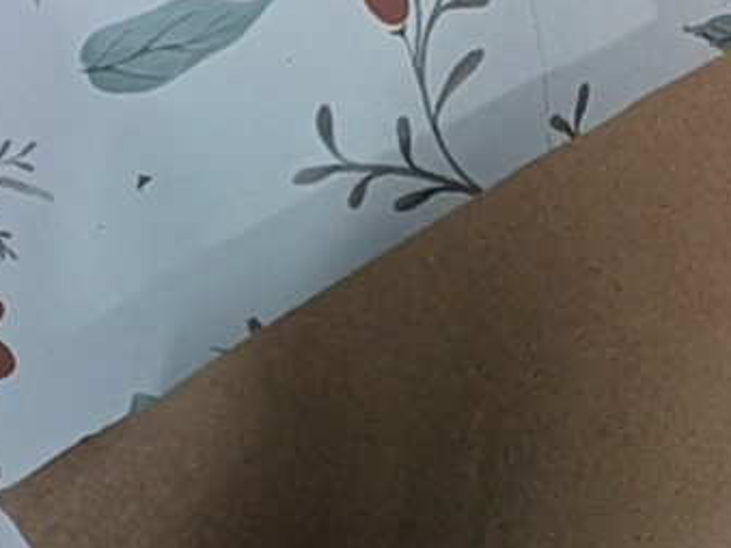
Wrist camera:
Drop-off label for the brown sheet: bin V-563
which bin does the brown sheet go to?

Bin V-563

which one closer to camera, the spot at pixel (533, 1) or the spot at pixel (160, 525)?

the spot at pixel (160, 525)

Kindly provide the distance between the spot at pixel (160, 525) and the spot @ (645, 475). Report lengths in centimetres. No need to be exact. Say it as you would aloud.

six centimetres

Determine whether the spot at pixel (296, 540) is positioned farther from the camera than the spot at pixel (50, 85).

nope

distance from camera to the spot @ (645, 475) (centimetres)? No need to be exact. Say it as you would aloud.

eight centimetres

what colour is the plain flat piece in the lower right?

It's brown.

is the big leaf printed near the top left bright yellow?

No, it's blue-green.

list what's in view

Brown cardboard-like sheet, white surface with leaf and berry print

